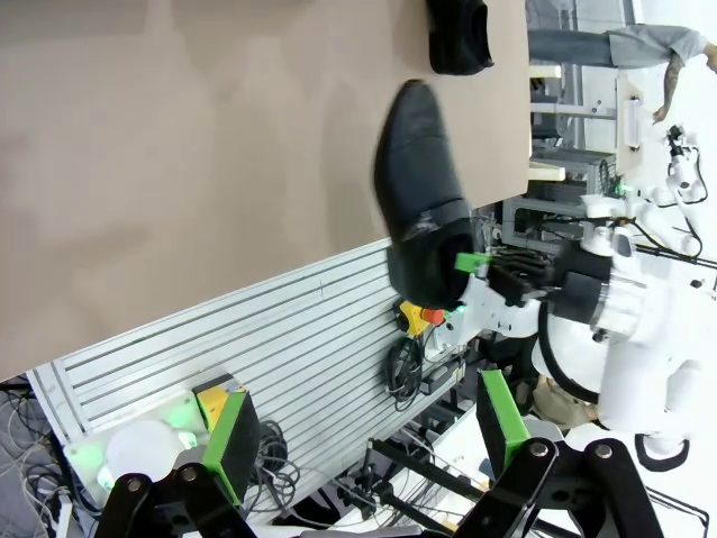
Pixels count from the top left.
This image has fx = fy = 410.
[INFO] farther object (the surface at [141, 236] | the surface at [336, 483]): the surface at [336, 483]
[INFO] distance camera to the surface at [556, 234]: 103 in
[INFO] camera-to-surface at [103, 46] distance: 12 in
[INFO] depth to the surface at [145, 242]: 15 in
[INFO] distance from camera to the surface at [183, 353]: 23 in
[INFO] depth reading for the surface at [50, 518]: 39 in
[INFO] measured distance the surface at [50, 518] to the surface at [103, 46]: 64 in
